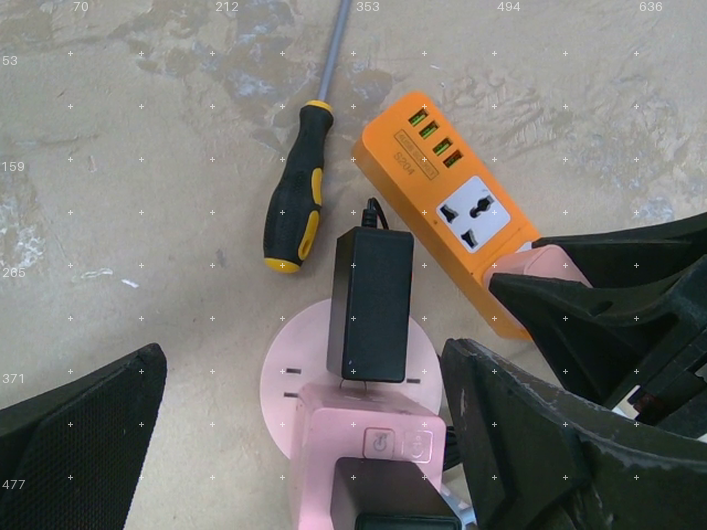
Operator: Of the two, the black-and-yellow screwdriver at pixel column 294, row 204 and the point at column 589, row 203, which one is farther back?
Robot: point at column 589, row 203
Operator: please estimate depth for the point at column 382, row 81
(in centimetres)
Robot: 30.5
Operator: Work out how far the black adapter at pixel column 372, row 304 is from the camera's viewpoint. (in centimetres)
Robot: 21.6
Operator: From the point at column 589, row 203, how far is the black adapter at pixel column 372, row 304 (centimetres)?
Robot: 19.4
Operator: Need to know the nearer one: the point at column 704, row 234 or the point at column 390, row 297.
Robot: point at column 704, row 234
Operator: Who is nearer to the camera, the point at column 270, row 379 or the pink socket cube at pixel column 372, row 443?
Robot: pink socket cube at pixel column 372, row 443
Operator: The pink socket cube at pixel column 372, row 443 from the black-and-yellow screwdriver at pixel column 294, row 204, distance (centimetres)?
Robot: 13.0
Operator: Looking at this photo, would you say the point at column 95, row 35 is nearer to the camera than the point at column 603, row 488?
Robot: No
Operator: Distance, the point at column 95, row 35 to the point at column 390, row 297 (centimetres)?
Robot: 23.5
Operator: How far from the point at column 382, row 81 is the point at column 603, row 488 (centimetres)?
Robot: 28.2
